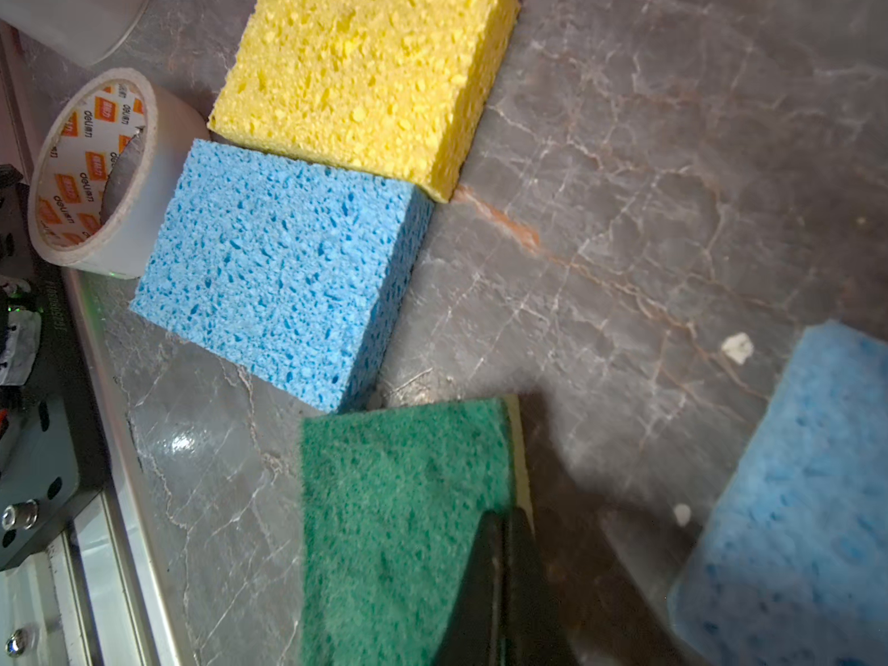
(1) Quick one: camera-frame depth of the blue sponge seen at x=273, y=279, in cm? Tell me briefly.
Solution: 13.7 centimeters or so.
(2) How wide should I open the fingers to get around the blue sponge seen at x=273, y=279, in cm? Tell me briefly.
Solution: Something like 7.2 centimeters.
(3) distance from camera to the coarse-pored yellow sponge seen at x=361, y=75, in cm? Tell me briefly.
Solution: That's 14.1 centimeters.
